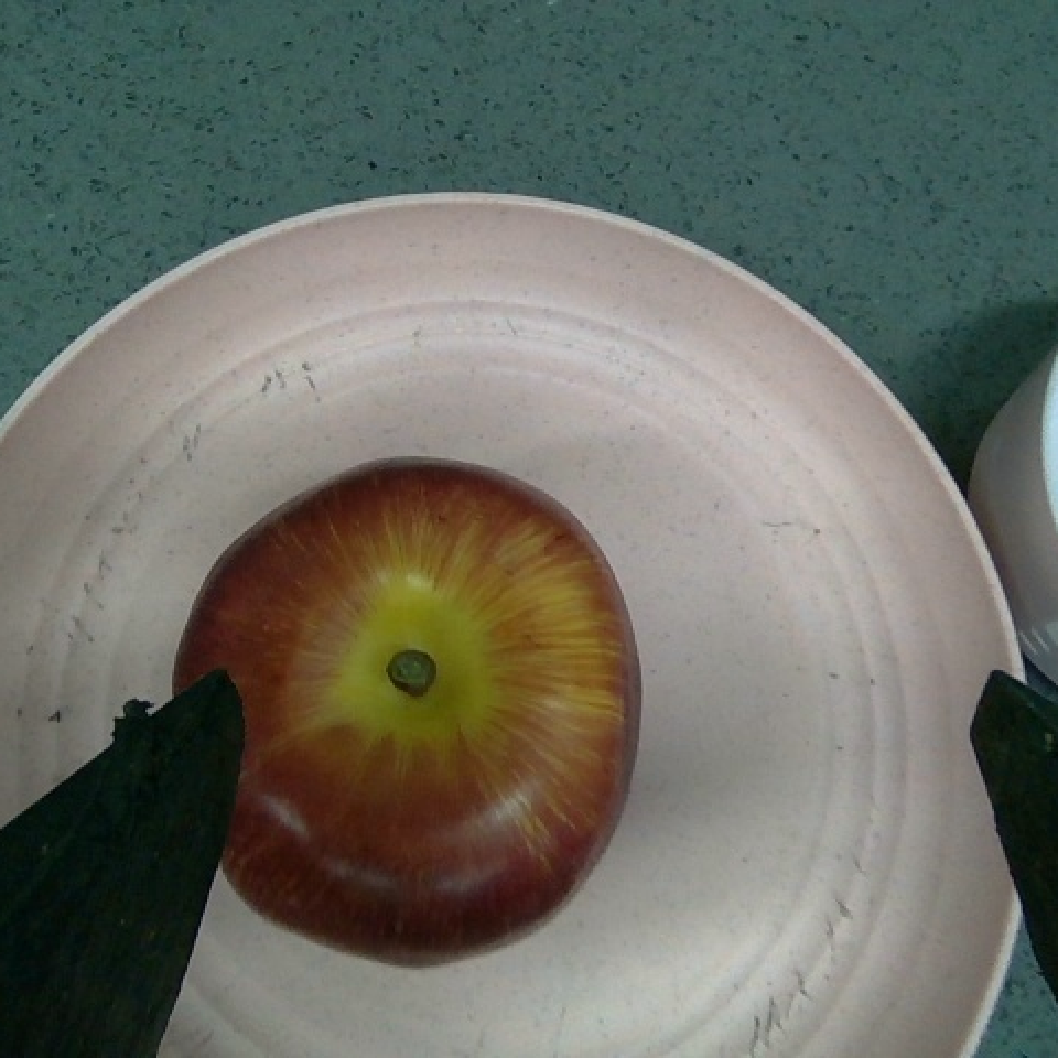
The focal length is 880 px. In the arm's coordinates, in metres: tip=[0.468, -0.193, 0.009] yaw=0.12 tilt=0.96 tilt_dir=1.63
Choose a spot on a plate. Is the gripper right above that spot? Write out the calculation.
Plate: at (799, 893)
Where the gripper would land: (574, 741)
Offset right in the picture ≈ 0.064 m
Offset up in the picture ≈ -0.015 m
Picture right, in the arm's axes = (cos(yaw), sin(yaw)) = (cos(0.12), sin(0.12)) = (0.993, 0.120)
Picture up, in the arm's axes = (-sin(yaw), cos(yaw)) = (-0.120, 0.993)
Move = offset right * picture right + offset up * picture up = 0.064 * (0.993, 0.120) + (-0.015) * (-0.120, 0.993) = (0.065, -0.007) m
Target = tip + move = (0.468, -0.193) + (0.065, -0.007) = (0.533, -0.200) m
Distance to move = sqrt(0.065^2 + (-0.007)^2) = 0.065 m
Lined up (within 0.02 m)? 0.065 >= 0.02, so no
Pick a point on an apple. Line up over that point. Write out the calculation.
Apple: at (417, 627)
Where the gripper would land: (574, 741)
Offset right in the picture ≈ -0.022 m
Offset up in the picture ≈ 0.015 m
Picture right, in the arm's axes = (cos(yaw), sin(yaw)) = (cos(0.12), sin(0.12)) = (0.993, 0.120)
Picture up, in the arm's axes = (-sin(yaw), cos(yaw)) = (-0.120, 0.993)
Move = offset right * picture right + offset up * picture up = -0.022 * (0.993, 0.120) + 0.015 * (-0.120, 0.993) = (-0.024, 0.012) m
Target = tip + move = (0.468, -0.193) + (-0.024, 0.012) = (0.444, -0.181) m
Distance to move = sqrt((-0.024)^2 + 0.012^2) = 0.027 m
Already lined up (within 0.02 m)? 0.027 >= 0.02, so no
